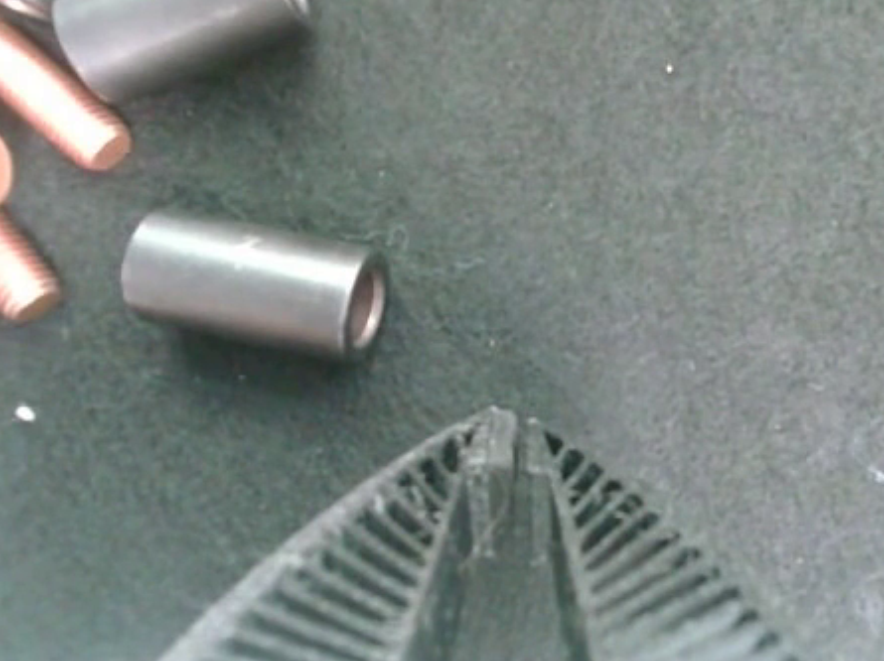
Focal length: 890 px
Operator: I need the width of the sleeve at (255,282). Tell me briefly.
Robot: That'd be about 0.018 m.
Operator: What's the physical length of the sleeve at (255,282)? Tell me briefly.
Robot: Roughly 0.039 m.
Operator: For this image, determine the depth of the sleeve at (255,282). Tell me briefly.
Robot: It's 0.134 m away.
